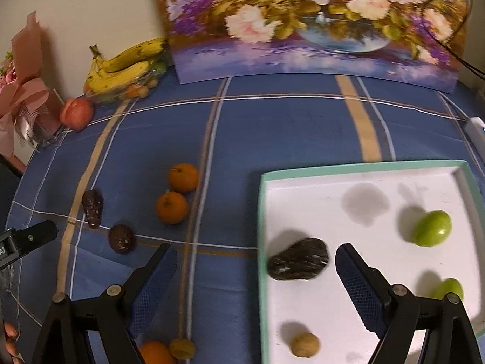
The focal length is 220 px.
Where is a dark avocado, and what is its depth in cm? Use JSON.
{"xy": [298, 259], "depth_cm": 17.1}
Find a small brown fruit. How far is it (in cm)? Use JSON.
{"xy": [305, 345], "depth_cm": 14.0}
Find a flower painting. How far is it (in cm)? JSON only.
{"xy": [308, 9], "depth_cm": 24.4}
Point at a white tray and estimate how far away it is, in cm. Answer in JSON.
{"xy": [361, 170], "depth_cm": 21.2}
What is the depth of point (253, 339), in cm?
16.5
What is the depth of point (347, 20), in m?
0.246
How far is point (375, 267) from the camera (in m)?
0.180
